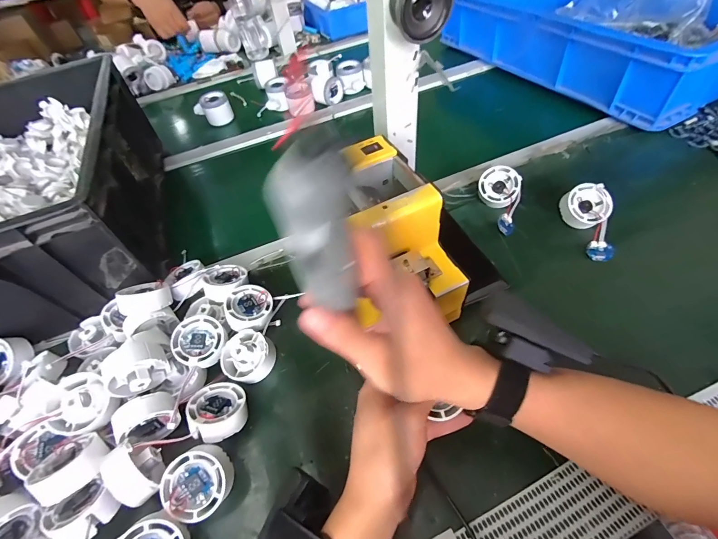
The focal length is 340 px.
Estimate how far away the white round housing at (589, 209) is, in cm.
45.5
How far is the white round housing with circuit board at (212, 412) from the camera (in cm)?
33.9
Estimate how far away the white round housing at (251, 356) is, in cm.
37.8
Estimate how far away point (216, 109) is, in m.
0.74
